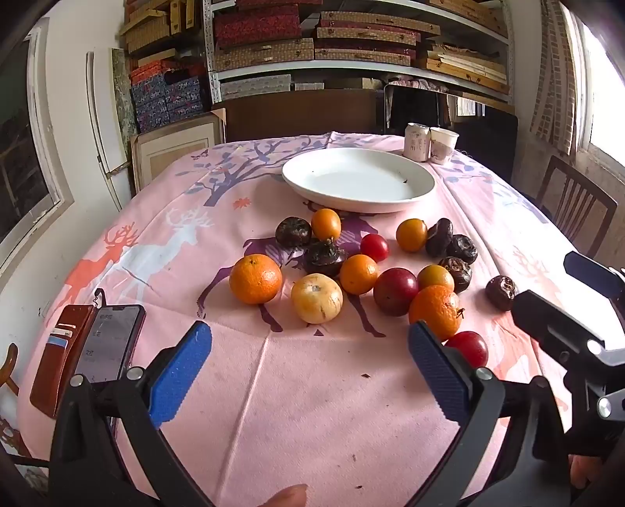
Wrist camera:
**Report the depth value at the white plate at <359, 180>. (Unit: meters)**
0.400

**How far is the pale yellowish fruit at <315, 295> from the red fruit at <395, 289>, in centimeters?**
6.3

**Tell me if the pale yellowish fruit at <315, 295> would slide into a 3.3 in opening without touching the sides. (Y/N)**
Y.

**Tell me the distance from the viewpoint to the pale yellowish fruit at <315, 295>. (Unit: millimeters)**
182

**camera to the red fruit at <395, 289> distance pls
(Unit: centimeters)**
18.0

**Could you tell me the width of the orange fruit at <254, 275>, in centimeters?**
4.6

